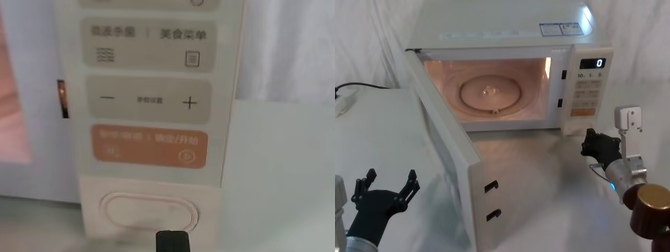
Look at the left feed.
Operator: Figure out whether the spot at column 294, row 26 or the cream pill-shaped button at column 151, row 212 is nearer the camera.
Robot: The cream pill-shaped button at column 151, row 212, I think.
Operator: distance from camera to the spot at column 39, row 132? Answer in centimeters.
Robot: 18.0 cm from the camera.
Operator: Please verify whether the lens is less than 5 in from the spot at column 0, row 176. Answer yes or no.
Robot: No
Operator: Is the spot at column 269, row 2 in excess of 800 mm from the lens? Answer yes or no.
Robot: No
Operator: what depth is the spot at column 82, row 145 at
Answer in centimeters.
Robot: It's 17.9 cm away.
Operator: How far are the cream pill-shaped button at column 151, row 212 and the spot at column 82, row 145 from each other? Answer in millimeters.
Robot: Roughly 57 mm in a straight line.
